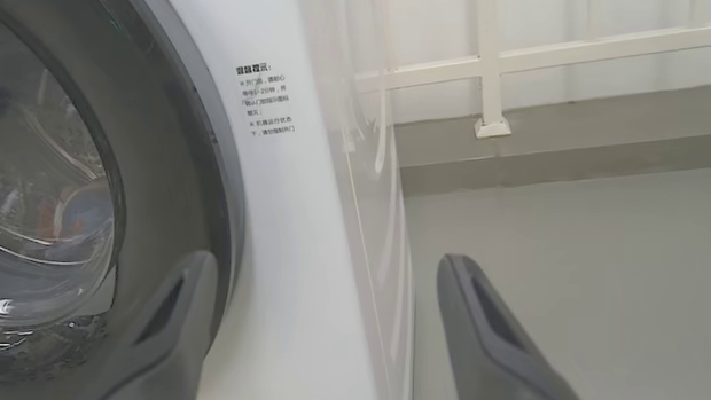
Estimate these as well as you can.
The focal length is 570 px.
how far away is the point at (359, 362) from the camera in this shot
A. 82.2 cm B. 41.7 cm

B. 41.7 cm

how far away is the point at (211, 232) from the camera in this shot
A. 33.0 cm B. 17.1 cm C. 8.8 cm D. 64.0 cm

A. 33.0 cm

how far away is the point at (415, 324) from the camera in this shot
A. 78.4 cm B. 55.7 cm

A. 78.4 cm

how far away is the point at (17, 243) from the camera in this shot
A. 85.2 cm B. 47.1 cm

B. 47.1 cm

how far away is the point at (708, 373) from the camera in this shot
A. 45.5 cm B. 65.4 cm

B. 65.4 cm

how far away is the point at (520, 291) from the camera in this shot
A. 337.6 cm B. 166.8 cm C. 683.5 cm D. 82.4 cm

D. 82.4 cm

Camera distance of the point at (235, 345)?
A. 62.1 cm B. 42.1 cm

B. 42.1 cm

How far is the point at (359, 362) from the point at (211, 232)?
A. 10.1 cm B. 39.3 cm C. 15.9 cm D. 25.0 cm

C. 15.9 cm

